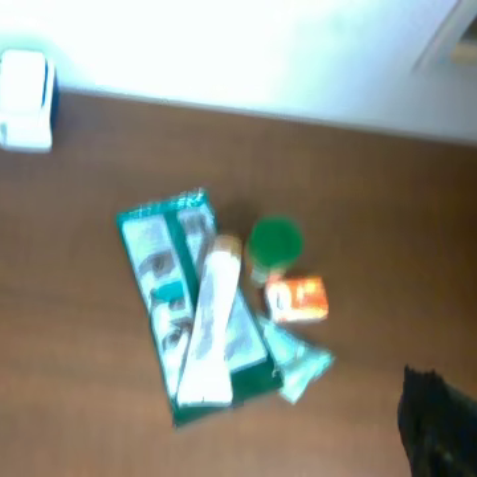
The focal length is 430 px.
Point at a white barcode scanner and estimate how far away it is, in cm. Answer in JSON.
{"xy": [23, 105], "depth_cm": 64.2}
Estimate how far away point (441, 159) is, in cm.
73.7
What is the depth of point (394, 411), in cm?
53.7
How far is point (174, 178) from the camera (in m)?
0.679
